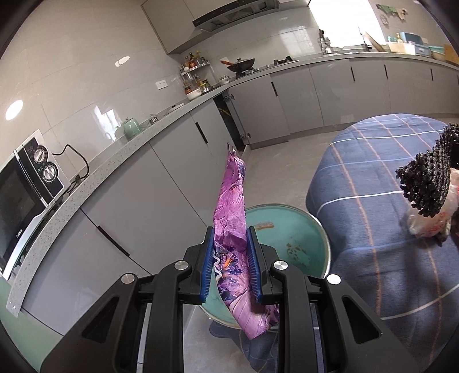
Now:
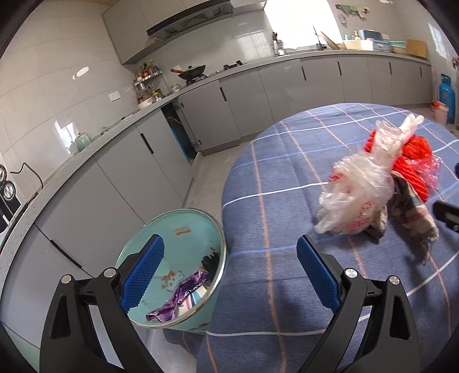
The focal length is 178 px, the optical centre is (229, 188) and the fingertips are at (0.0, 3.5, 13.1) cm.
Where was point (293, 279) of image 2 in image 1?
[393, 272]
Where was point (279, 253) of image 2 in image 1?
[382, 250]
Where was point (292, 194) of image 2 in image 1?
[381, 199]
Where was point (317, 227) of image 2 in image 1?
[411, 229]
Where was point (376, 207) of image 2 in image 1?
[447, 216]
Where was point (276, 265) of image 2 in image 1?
[381, 260]
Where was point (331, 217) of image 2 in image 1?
[419, 222]
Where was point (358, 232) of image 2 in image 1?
[432, 235]
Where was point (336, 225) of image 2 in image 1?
[422, 228]
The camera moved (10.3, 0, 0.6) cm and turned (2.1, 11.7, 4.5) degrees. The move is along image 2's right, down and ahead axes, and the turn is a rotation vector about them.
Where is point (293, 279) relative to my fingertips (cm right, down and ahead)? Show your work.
In image 1: (393, 272)
Lens distortion: too large to triangulate
Estimated depth ≈ 14.0 cm
Right of the camera ≈ 5.8 cm
Down from the camera ≈ 8.4 cm
Offset = (right, down, depth) - fingertips = (5.8, 8.4, 14.0) - (0.0, 3.5, 13.1) = (5.8, 4.9, 0.9) cm
Between the fingers? no
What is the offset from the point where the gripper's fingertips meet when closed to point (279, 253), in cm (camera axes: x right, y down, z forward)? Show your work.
In image 1: (382, 250)
Lens distortion: too large to triangulate
Estimated depth ≈ 16.7 cm
Right of the camera ≈ 5.1 cm
Down from the camera ≈ 6.6 cm
Offset = (right, down, depth) - fingertips = (5.1, 6.6, 16.7) - (0.0, 3.5, 13.1) = (5.1, 3.1, 3.6) cm
Between the fingers? no
